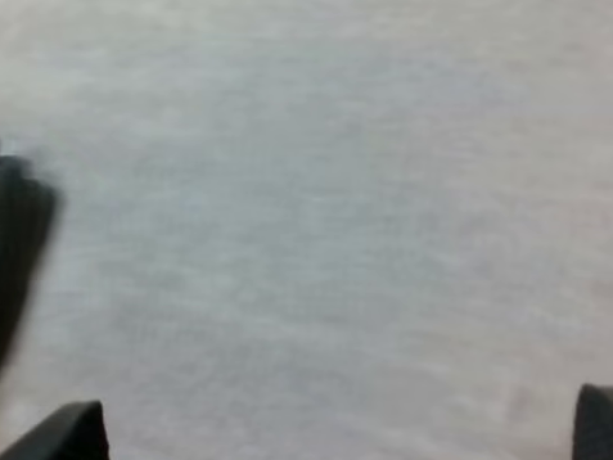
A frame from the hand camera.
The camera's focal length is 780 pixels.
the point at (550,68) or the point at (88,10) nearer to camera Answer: the point at (550,68)
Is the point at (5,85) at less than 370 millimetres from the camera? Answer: no
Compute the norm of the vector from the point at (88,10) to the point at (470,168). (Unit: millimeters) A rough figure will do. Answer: approximately 367 millimetres
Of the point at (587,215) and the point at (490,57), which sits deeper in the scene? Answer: the point at (490,57)
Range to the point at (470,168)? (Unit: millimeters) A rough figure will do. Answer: approximately 449 millimetres
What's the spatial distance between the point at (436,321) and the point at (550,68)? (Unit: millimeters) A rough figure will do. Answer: approximately 162 millimetres
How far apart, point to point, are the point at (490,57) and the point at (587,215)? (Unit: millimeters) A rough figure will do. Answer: approximately 121 millimetres
